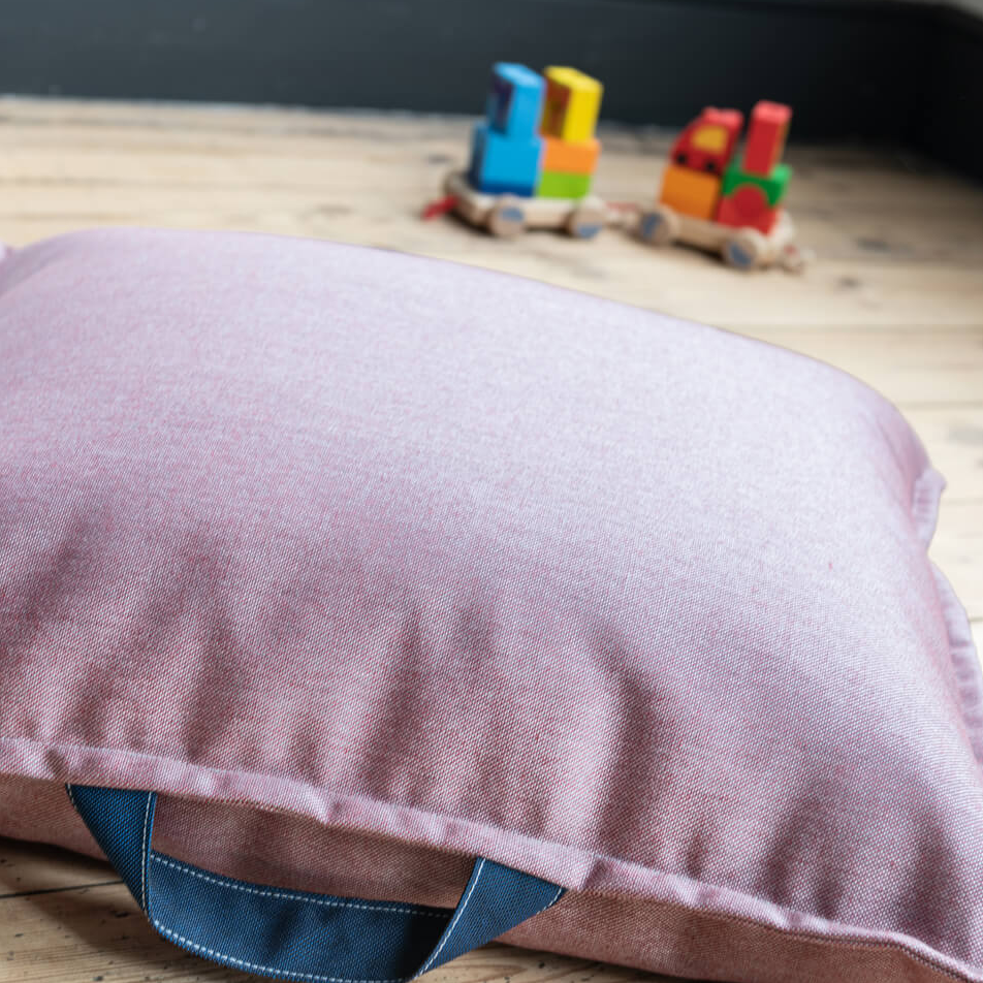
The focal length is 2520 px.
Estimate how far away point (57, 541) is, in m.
1.16
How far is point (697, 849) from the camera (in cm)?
113.7
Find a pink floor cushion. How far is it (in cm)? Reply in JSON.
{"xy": [393, 627], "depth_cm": 114.4}
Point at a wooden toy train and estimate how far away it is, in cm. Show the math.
Location: (567, 158)
Edges: (472, 146), (782, 199)
Size in the image = √((782 - 472)² + (199 - 146)²) = 314 px
Real size ≈ 27.7 cm
Distance = focal length · real size / size in the image = 2520 · 27.7 / 314 = 222.3 cm
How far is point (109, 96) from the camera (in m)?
2.47
